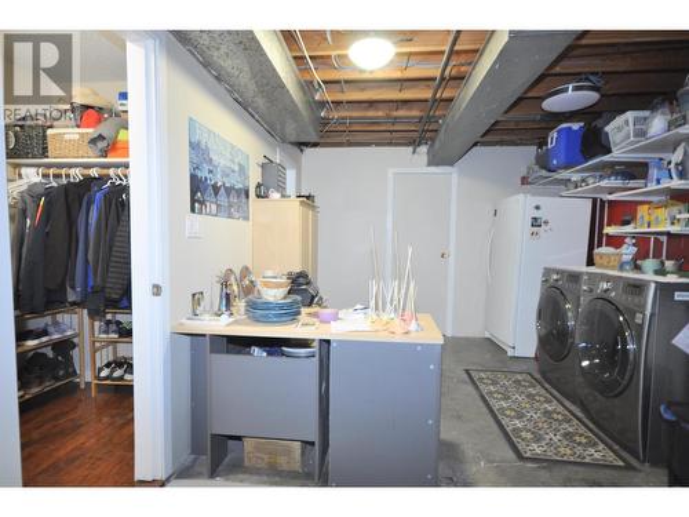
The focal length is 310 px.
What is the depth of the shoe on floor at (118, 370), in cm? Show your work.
Endpoints: (121, 359), (116, 380)
True span ~ 17.0 cm
Span in the image = sqrt((121 - 116)**2 + (380 - 359)**2) = 22 px
Depth = focal length * true span / span in the image = 310 * 17.0 / 22 = 239.5 cm
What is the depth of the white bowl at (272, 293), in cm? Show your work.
Endpoints: (258, 293), (288, 293)
True span ~ 16.5 cm
Span in the image = 288 - 258 = 30 px
Depth = focal length * true span / span in the image = 310 * 16.5 / 30 = 170.5 cm
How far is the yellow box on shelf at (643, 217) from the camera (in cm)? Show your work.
Endpoints: (643, 203), (642, 229)
True span ~ 19.2 cm
Span in the image = sqrt((643 - 642)**2 + (229 - 203)**2) = 26 px
Depth = focal length * true span / span in the image = 310 * 19.2 / 26 = 228.9 cm
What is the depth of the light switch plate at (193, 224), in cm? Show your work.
Endpoints: (193, 214), (193, 238)
True span ~ 14.0 cm
Span in the image = 238 - 214 = 24 px
Depth = focal length * true span / span in the image = 310 * 14.0 / 24 = 180.8 cm
